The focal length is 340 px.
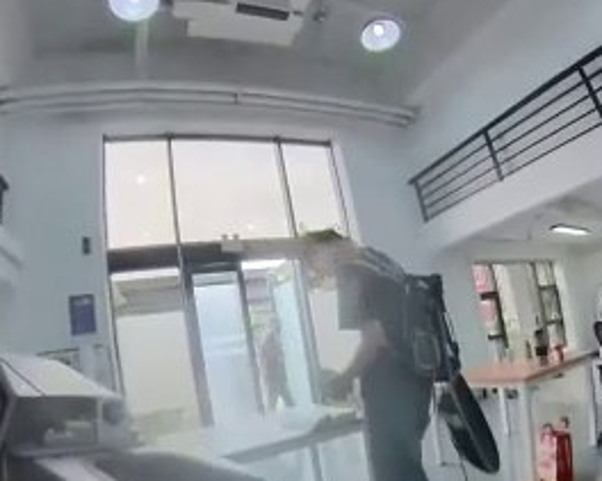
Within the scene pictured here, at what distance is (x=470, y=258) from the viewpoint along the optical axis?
8.150m

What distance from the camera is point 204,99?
638.7 cm

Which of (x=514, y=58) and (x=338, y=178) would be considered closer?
(x=514, y=58)

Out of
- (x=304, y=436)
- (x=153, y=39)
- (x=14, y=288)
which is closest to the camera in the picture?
(x=304, y=436)

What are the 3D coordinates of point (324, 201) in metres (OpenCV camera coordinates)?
(0.507, -0.832, 7.459)

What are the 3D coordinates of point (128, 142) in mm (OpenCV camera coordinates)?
(-3193, -1968, 6203)

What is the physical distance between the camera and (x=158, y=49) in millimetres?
6189

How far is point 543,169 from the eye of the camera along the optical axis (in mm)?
5070

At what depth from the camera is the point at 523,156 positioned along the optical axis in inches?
216.18

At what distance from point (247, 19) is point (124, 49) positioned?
8.080ft

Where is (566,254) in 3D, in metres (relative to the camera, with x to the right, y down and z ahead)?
(8.064, 0.034, 9.240)

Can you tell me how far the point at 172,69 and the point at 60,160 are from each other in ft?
8.560

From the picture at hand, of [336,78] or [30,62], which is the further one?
[336,78]

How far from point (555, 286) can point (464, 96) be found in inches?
258.57

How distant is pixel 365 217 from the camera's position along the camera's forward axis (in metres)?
7.288

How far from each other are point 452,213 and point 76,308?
7058 millimetres

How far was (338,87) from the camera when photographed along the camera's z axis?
766.0cm

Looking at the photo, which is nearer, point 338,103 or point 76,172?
point 76,172

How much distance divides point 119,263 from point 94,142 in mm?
2285

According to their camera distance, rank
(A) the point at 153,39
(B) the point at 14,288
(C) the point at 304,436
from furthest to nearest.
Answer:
(A) the point at 153,39 → (B) the point at 14,288 → (C) the point at 304,436

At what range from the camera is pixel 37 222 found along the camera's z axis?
189.58 inches

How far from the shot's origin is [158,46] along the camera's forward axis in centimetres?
613.1

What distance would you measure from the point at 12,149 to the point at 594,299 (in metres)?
14.201
